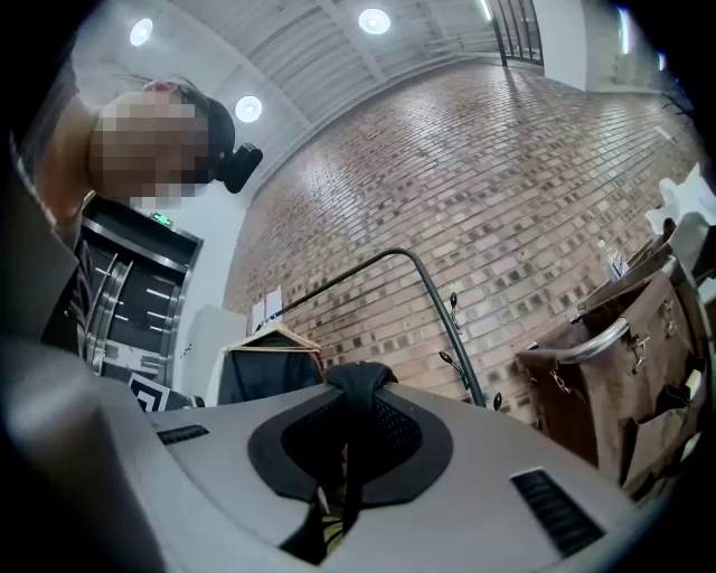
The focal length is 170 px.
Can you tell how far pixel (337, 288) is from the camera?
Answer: Maybe 98cm.
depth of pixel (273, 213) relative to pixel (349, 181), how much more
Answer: It's 69cm deeper.
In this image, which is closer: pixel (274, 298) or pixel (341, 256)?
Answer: Should be pixel (341, 256).
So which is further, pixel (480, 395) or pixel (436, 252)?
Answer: The more distant is pixel (436, 252).
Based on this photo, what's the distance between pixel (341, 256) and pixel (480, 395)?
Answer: They're about 95cm apart.
